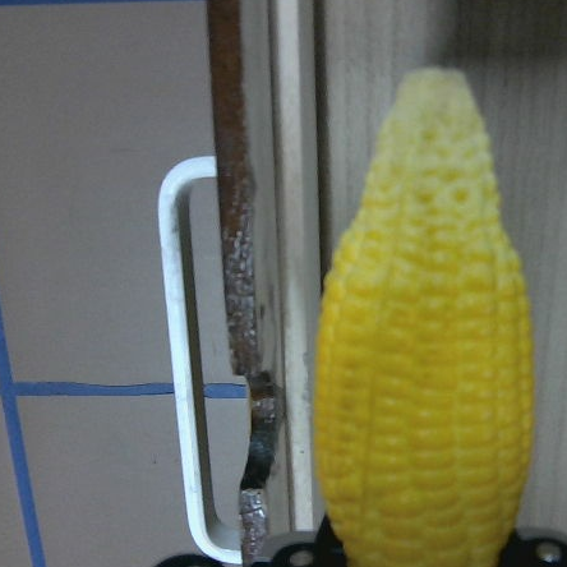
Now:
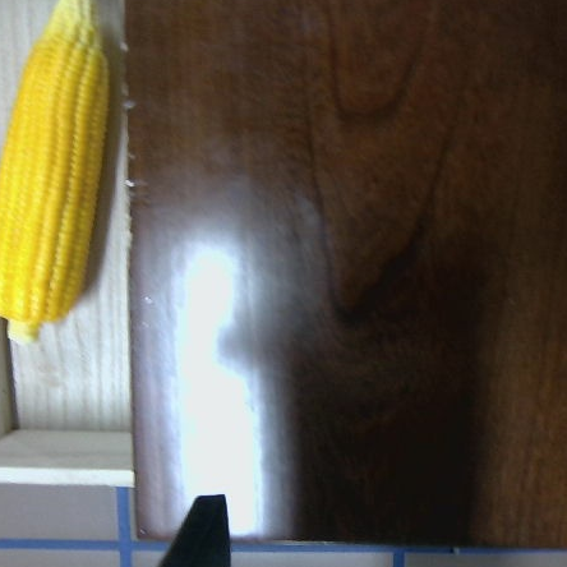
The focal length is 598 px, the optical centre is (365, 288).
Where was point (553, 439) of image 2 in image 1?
out of view
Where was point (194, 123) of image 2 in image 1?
out of view
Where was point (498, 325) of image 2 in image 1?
out of view
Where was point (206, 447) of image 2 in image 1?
out of view
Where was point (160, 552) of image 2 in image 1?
out of view
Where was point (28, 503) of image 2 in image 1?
out of view
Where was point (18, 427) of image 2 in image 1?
out of view
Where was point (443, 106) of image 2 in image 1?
out of view
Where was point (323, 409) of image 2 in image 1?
out of view
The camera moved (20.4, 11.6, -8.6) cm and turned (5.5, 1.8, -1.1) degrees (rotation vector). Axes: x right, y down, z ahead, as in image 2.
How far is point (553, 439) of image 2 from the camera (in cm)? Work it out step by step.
Same point in image 1: out of view, so can't triangulate
Estimated depth ≈ 29.2 cm
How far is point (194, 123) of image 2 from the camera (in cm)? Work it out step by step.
Same point in image 1: out of view, so can't triangulate
Estimated depth ≈ 26.8 cm
